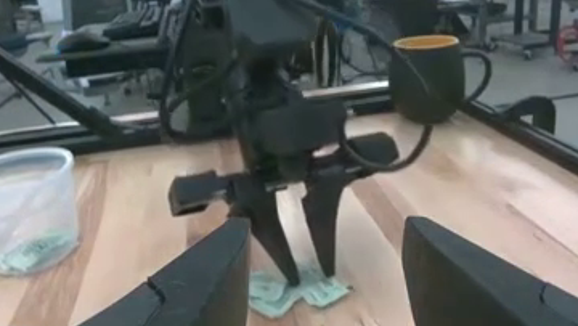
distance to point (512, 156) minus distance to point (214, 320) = 54 cm
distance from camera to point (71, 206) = 47 cm
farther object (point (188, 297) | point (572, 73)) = point (572, 73)
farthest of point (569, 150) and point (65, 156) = point (569, 150)
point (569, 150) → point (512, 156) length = 6 cm
